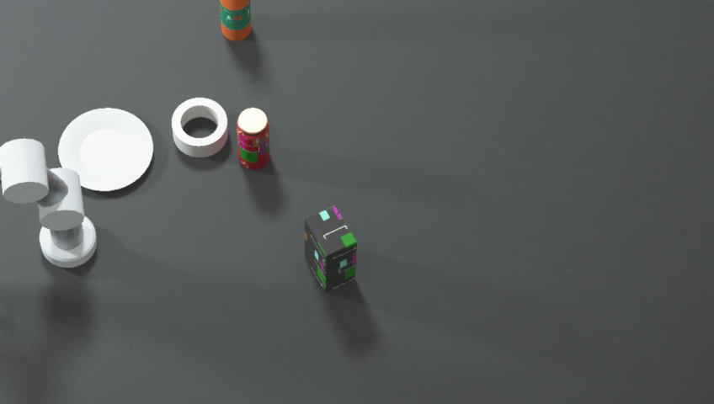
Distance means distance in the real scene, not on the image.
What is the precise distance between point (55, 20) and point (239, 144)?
1.685 ft

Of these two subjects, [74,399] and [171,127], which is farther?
[171,127]

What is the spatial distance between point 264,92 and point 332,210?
1.343ft

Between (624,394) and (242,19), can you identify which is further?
(242,19)

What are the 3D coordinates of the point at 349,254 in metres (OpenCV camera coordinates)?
(-0.015, 0.099, 4.251)

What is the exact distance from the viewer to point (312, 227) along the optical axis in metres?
4.232

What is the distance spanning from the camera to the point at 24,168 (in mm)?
4060

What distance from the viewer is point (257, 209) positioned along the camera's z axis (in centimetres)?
442.8

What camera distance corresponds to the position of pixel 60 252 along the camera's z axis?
14.230 ft

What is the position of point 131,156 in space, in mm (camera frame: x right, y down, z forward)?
(-446, -89, 4472)

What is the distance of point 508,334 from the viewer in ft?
14.162

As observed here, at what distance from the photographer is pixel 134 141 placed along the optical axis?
176.57 inches

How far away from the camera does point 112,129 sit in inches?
177.17

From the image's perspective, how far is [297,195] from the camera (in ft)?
14.583

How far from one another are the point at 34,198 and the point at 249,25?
70.4 cm

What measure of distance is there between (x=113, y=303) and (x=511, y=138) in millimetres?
861

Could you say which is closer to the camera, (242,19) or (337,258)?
(337,258)
